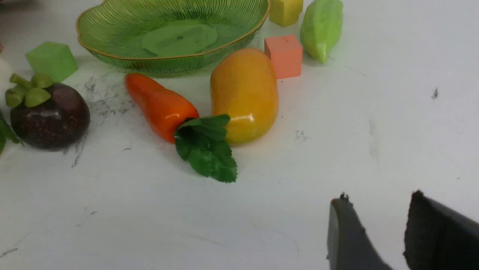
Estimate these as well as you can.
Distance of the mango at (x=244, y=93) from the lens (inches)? 11.4 inches
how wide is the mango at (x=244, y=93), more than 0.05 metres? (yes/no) Yes
